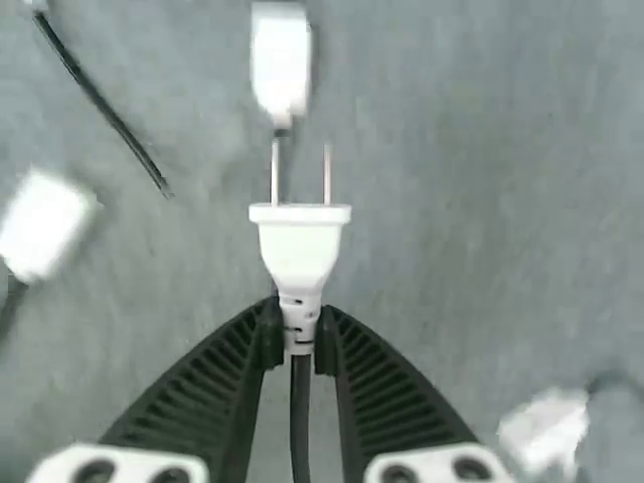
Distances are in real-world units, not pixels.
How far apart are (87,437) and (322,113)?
23.5 cm

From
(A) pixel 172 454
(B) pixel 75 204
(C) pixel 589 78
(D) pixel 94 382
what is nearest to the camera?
(A) pixel 172 454

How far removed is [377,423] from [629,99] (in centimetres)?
31.1

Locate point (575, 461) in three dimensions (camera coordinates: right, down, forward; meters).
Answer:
(0.170, 0.154, 0.319)

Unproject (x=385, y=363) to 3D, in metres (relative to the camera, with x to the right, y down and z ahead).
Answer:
(0.012, 0.028, 0.104)

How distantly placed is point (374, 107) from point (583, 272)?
17.7 centimetres

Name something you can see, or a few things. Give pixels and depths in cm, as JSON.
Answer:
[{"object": "white two-prong plug", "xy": [299, 239], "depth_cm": 11.3}, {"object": "white socket", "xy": [280, 55], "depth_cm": 24.5}]

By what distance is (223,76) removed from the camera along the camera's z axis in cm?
25.8

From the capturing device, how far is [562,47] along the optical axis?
0.951 feet

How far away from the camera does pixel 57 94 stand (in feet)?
0.804

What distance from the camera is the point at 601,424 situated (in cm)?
31.9

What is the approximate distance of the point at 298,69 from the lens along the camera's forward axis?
0.247 m

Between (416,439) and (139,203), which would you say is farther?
(139,203)

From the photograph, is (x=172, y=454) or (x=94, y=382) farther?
(x=94, y=382)

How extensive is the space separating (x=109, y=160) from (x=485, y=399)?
275 mm

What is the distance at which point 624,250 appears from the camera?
1.008 feet

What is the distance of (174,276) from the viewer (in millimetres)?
263

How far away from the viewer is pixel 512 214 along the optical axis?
0.957ft
